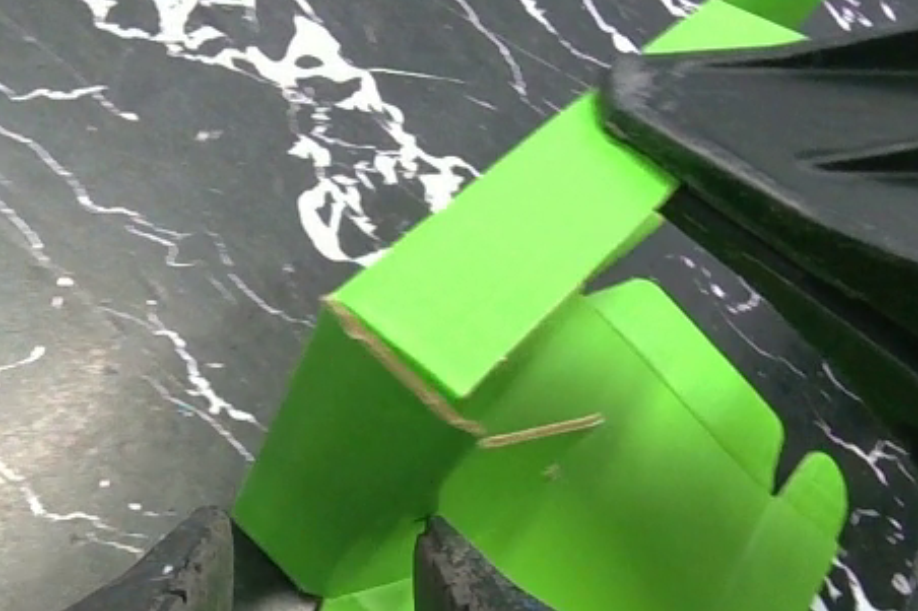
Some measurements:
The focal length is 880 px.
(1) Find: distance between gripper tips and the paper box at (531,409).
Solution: 97mm
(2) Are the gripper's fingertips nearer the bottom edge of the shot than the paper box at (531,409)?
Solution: yes
